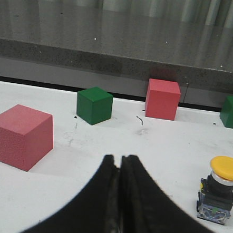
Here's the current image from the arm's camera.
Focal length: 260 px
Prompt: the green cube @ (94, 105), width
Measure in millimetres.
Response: About 65 mm.

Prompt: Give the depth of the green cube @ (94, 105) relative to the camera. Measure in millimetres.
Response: Roughly 445 mm.

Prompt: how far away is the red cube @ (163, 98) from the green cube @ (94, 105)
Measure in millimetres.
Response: roughly 134 mm

